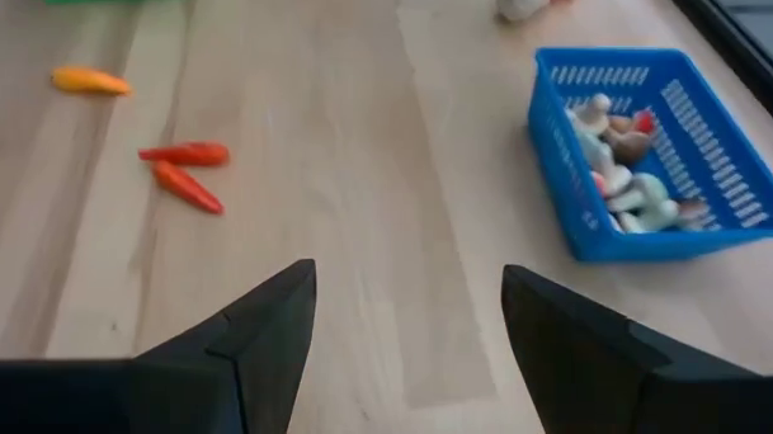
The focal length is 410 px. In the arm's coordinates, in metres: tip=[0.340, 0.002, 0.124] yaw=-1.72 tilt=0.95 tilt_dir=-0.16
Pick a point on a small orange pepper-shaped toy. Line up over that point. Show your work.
Small orange pepper-shaped toy: at (72, 78)
Spot straight below the gripper: (393, 379)
Offset right in the image ≈ -0.238 m
Offset up in the image ≈ 0.205 m
Image right, in the arm's axes = (cos(yaw), sin(yaw)) = (cos(-1.72), sin(-1.72)) = (-0.149, -0.989)
Image up, in the arm's axes = (-sin(yaw), cos(yaw)) = (0.989, -0.149)
Move = offset right × image right + offset up × image up = -0.238 × (-0.149, -0.989) + 0.205 × (0.989, -0.149) = (0.238, 0.205) m
Target = tip + move = (0.340, 0.002) + (0.238, 0.205) = (0.578, 0.207) m
Length of the move = √(0.238² + 0.205²) = 0.314 m
Lined up already (within 0.02 m)? 0.314 ≥ 0.02, so no
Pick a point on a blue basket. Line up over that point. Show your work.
Blue basket: at (705, 160)
Spot straight below the gripper: (393, 379)
Offset right in the image ≈ 0.209 m
Offset up in the image ≈ 0.131 m
Image right, in the arm's axes = (cos(yaw), sin(yaw)) = (cos(-1.72), sin(-1.72)) = (-0.149, -0.989)
Image up, in the arm's axes = (-sin(yaw), cos(yaw)) = (0.989, -0.149)
Move = offset right × image right + offset up × image up = 0.209 × (-0.149, -0.989) + 0.131 × (0.989, -0.149) = (0.098, -0.226) m
Target = tip + move = (0.340, 0.002) + (0.098, -0.226) = (0.438, -0.224) m
Length of the move = √(0.098² + (-0.226)²) = 0.246 m
Lined up already (within 0.02 m)? 0.246 ≥ 0.02, so no
